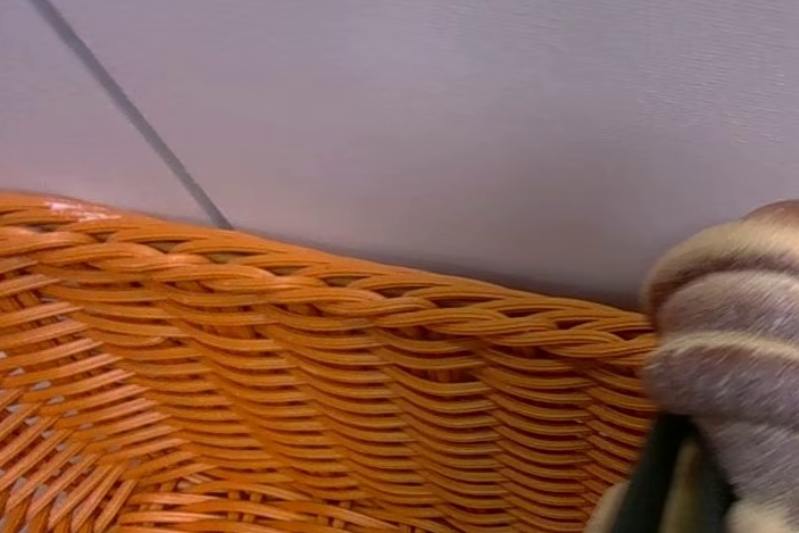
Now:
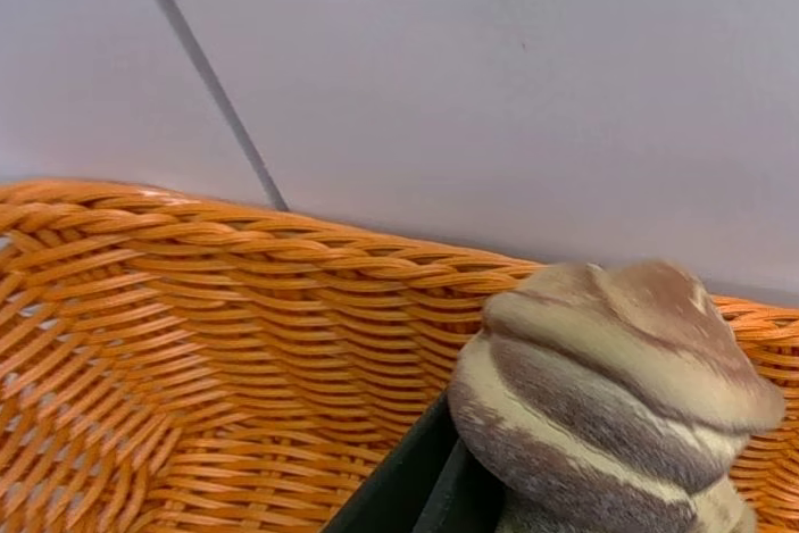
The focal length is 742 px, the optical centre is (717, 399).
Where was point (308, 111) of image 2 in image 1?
[222, 99]
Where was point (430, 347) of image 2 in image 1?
[408, 397]
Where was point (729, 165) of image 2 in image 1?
[788, 168]
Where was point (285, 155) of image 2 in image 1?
[209, 157]
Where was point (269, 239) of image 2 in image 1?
[202, 264]
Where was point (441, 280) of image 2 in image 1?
[415, 317]
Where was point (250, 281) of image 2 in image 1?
[187, 315]
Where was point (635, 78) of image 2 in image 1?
[653, 44]
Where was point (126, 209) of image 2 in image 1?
[29, 226]
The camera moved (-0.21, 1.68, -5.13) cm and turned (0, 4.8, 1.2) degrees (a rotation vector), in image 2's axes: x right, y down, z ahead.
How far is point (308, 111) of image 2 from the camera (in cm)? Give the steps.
Same point in image 1: (222, 99)
Lens distortion: small
Corrected for the turn = (222, 99) rotated by (0, -4.8, -1.2) degrees = (120, 92)
Shift in x = 120 - 308 = -188 px
Pixels from centre = 120 - 717 = -597 px
Depth = (focal length * move right - pixels from centre * move ahead) / shift = (742 * (-0.21) - (-597) * (-5.13)) / (-188) = (-155.82 - 3062.61) / (-188) = -3218.43 / (-188) = 17.1 cm
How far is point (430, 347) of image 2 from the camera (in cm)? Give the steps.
Same point in image 1: (408, 397)
Lens distortion: small
Corrected for the turn = (408, 397) rotated by (0, -4.8, -1.2) degrees = (332, 404)
Shift in x = 332 - 430 = -98 px
Pixels from centre = 332 - 717 = -385 px
Depth = (focal length * move right - pixels from centre * move ahead) / shift = (742 * (-0.21) - (-385) * (-5.13)) / (-98) = (-155.82 - 1975.05) / (-98) = -2130.87 / (-98) = 21.7 cm
